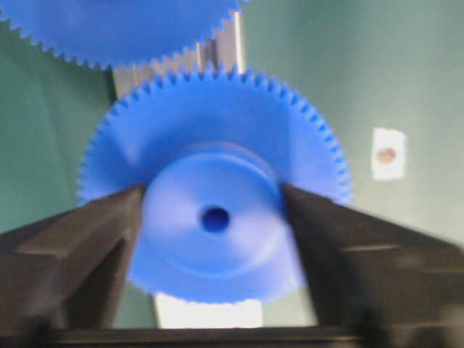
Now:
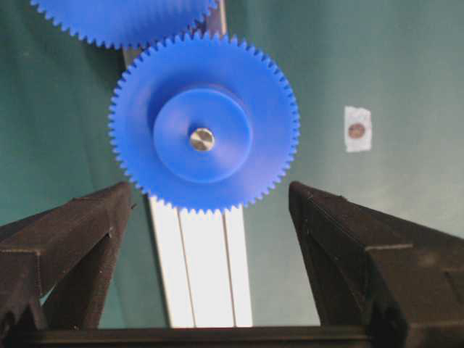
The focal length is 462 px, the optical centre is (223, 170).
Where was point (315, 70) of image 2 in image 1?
[341, 87]
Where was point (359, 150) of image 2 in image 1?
[389, 177]
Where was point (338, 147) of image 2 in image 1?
[365, 174]
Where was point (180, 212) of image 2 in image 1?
hidden
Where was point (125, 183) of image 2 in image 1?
moved
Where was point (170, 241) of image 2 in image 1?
hidden
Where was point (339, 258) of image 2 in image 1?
on the gripper
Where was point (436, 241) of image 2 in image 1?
on the gripper
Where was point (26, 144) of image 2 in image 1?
out of view
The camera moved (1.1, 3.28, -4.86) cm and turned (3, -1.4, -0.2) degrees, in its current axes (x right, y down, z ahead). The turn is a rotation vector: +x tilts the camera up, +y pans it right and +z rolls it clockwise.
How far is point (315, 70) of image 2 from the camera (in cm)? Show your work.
Match in image 1: (341, 87)
Lens distortion: small
Corrected for the turn = (341, 87) rotated by (-3, 1.4, 0.2) degrees = (352, 112)
Disparity in y = 112 - 70 = 42 px
Pixels from centre = 112 - 170 = -58 px
Depth = (focal length * move down - pixels from centre * move ahead) / disparity = (462 * 3.28 - (-58) * (-4.86)) / 42 = (1515.36 - 281.88) / 42 = 1233.48 / 42 = 29.4 cm
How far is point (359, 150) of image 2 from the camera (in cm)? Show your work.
Match in image 1: (389, 177)
Lens distortion: small
Corrected for the turn = (389, 177) rotated by (-3, 1.4, 0.2) degrees = (402, 202)
Disparity in y = 202 - 150 = 52 px
Pixels from centre = 202 - 170 = 32 px
Depth = (focal length * move down - pixels from centre * move ahead) / disparity = (462 * 3.28 - 32 * (-4.86)) / 52 = (1515.36 - (-155.52)) / 52 = 1670.88 / 52 = 32.1 cm
